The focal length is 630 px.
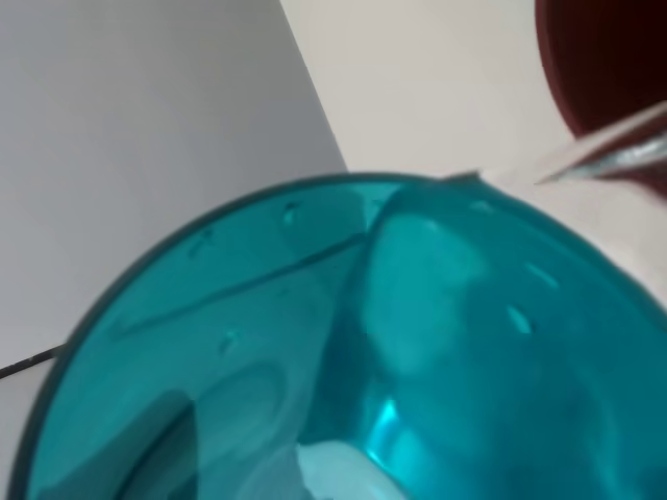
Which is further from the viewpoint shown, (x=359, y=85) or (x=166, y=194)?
(x=166, y=194)

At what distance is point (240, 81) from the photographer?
0.46 meters

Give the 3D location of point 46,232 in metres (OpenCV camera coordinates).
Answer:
(-0.173, -0.008, 0.386)

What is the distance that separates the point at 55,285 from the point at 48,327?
2.5cm

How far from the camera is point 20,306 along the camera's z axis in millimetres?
376

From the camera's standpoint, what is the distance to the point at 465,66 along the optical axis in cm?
25.6

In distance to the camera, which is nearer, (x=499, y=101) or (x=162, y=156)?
(x=499, y=101)

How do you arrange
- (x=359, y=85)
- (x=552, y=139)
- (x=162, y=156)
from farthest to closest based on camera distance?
(x=162, y=156) → (x=359, y=85) → (x=552, y=139)

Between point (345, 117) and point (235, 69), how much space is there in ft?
0.48

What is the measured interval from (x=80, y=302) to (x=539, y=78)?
0.30m

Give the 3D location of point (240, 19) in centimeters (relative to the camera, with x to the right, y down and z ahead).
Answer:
(-6.6, -16.2, 45.6)

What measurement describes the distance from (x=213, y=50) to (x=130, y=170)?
4.09 inches

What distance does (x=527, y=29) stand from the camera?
226mm

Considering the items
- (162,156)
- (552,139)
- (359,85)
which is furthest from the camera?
(162,156)

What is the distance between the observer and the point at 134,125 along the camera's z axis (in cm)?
41.6

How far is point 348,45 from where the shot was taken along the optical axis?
1.043ft

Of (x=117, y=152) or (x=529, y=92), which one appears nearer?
(x=529, y=92)

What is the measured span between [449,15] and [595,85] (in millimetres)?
125

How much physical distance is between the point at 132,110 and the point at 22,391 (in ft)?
0.61

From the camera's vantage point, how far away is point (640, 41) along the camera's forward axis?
0.476 feet

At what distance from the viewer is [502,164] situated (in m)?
0.25

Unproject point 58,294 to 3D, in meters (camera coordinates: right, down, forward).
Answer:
(-0.166, 0.029, 0.388)

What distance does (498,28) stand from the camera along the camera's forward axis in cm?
23.6
